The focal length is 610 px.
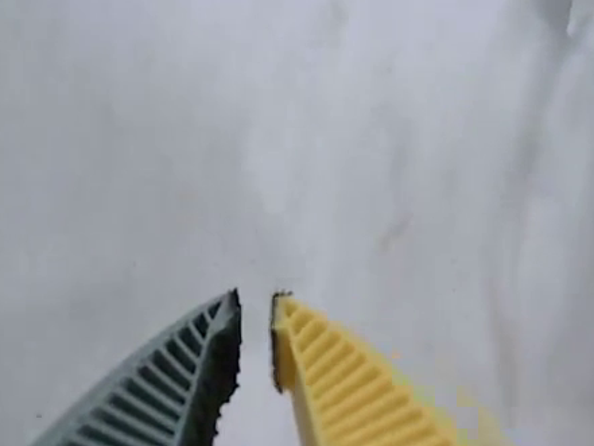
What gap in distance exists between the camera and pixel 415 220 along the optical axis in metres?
0.17

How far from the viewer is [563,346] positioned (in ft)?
0.57

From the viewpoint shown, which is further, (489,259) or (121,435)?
(489,259)

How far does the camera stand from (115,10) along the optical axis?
0.16 metres

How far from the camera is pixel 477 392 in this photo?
0.17m

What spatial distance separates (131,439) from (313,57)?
11.5 cm

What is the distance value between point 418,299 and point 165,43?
97mm

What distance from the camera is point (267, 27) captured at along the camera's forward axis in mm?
166

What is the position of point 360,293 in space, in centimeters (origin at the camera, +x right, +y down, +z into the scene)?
(1.7, 1.9, 16.6)

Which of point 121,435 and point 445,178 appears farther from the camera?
point 445,178

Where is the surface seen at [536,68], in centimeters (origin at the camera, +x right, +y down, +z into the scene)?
(7.0, -4.5, 17.8)

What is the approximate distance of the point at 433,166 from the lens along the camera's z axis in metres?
0.17

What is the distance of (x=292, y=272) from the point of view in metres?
0.16

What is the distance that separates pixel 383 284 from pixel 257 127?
5.5 cm

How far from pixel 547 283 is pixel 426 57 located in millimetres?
73

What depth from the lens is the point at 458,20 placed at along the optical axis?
176 millimetres

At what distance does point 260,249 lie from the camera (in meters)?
0.16

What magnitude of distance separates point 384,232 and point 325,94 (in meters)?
0.04

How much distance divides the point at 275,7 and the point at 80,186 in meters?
0.07

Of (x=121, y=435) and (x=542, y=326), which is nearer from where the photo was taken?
(x=121, y=435)

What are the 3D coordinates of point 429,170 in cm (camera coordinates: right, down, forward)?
(3.7, -1.5, 17.2)
